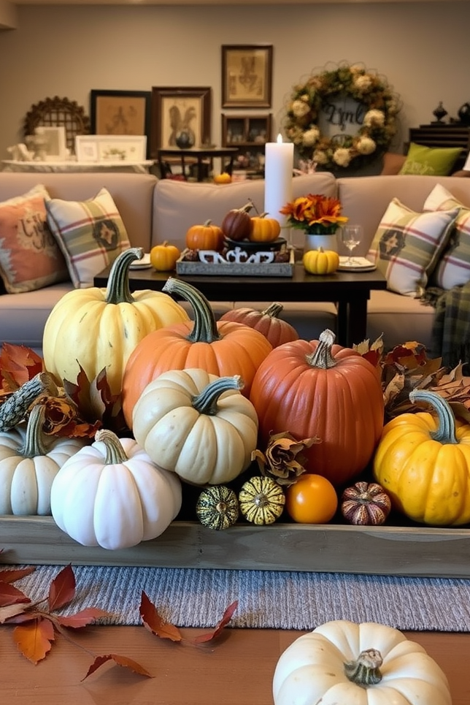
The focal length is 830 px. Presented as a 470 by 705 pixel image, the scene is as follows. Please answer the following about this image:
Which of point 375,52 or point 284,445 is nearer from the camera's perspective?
point 284,445

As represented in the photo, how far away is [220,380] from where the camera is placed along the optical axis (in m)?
0.80

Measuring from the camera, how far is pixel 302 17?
7.48 meters

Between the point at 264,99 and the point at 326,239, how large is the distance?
16.2 feet

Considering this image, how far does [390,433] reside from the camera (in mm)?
904

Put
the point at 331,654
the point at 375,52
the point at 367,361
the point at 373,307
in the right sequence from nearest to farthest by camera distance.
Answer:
the point at 331,654 → the point at 367,361 → the point at 373,307 → the point at 375,52

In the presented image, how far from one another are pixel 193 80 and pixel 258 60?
64 cm

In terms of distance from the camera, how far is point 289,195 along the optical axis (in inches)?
126

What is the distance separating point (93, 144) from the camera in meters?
7.02

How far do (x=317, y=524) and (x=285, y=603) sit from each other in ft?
0.29

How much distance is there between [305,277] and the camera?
298cm

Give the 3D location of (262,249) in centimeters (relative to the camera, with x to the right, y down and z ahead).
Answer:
(10, -37, 298)

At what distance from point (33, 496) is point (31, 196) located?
2.96 m

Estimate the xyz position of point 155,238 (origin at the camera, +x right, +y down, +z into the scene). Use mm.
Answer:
(-375, -539, 3907)

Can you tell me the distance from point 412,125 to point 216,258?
5.18 meters

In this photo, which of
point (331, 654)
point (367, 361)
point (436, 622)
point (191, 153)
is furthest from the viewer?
point (191, 153)

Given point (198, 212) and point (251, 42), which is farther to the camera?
point (251, 42)

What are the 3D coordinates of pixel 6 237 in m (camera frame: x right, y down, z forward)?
(-0.95, -0.48, 3.42)

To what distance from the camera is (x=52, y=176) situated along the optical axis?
3895 millimetres

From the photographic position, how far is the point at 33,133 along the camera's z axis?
7.81 m

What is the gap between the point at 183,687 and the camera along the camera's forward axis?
69cm

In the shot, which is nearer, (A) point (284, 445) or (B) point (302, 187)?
(A) point (284, 445)

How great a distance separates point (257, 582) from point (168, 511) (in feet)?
0.41
